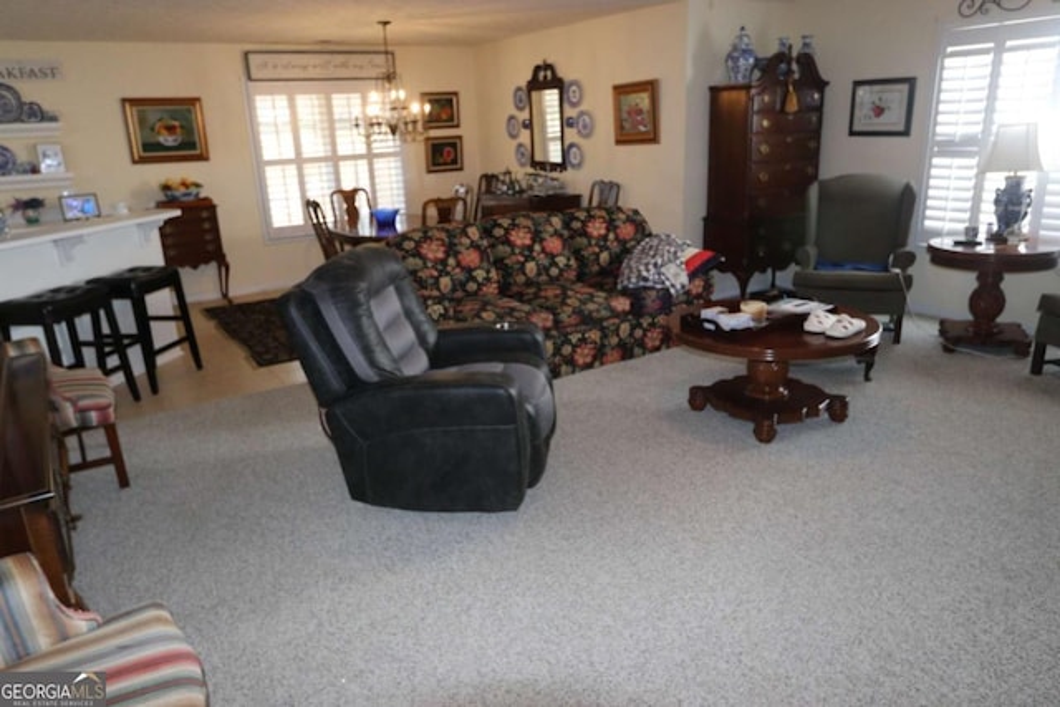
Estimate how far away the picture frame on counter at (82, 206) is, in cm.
471.5
